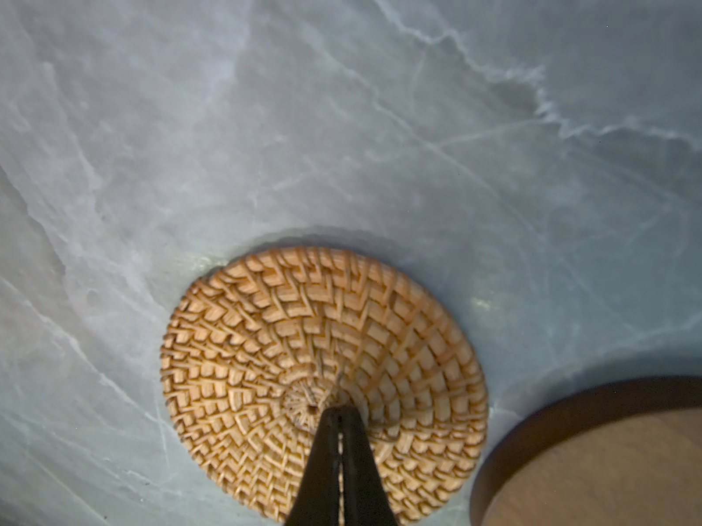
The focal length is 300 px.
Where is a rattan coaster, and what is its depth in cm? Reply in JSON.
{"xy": [299, 328], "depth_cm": 8.8}
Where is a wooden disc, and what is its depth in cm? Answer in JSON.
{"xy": [641, 455], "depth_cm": 7.8}
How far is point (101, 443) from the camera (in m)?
0.12
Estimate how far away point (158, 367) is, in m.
0.11
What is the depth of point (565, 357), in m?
0.09
